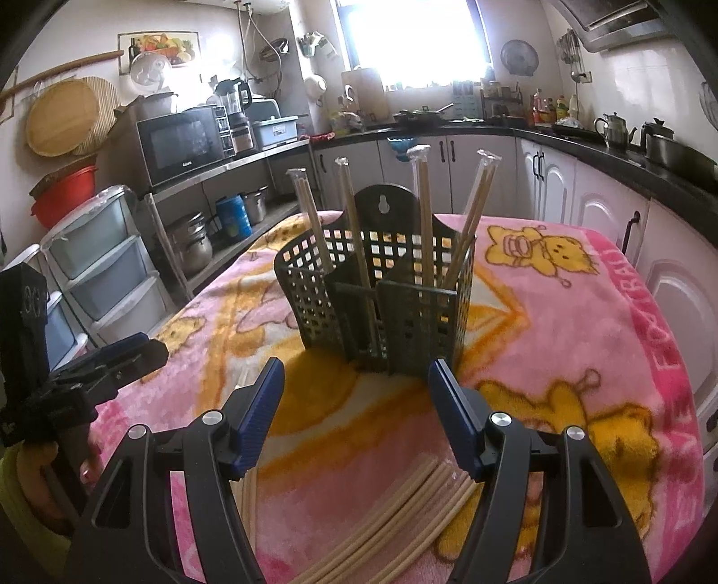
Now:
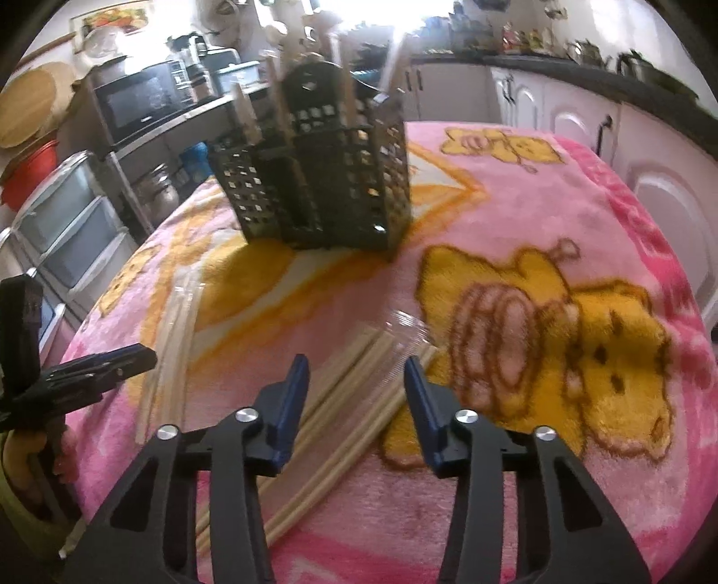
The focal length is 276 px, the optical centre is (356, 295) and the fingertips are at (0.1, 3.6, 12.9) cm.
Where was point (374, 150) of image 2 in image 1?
[453, 310]
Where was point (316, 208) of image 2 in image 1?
[385, 342]
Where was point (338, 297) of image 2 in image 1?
[401, 426]
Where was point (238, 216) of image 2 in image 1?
[298, 323]
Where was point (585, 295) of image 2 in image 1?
[599, 424]
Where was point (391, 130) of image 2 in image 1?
[467, 275]
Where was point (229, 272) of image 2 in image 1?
[291, 381]
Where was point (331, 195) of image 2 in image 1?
[403, 335]
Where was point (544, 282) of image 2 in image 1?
[568, 415]
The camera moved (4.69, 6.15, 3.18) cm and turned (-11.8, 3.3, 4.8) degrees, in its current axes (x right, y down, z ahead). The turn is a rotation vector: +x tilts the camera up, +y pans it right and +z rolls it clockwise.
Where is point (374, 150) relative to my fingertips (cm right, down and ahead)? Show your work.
Match in image 1: (453, 310)
Lens distortion: too large to triangulate
Estimated depth ≈ 15.9 cm
Right of the camera ≈ 1.1 cm
Down from the camera ≈ -9.2 cm
From the fingertips = (right, down, depth) - fingertips = (1.1, -9.2, 15.9) - (0.1, 3.6, 12.9) = (1.0, -12.8, 3.0) cm
If I closed now, would that point be between the fingertips? no
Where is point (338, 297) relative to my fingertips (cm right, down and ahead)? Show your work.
Match in image 1: (401, 426)
Lens distortion: too large to triangulate
Estimated depth ≈ 20.2 cm
Right of the camera = (x - centre x) * depth / focal length = (338 - 356) * 20.2 / 276 = -1.3 cm
Down from the camera = (y - centre y) * depth / focal length = (297 - 295) * 20.2 / 276 = 0.1 cm
From the fingertips = (right, down, depth) - fingertips = (-1.3, 0.1, 20.2) - (0.1, 3.6, 12.9) = (-1.4, -3.5, 7.3) cm
If I closed now, would that point be between the fingertips? no
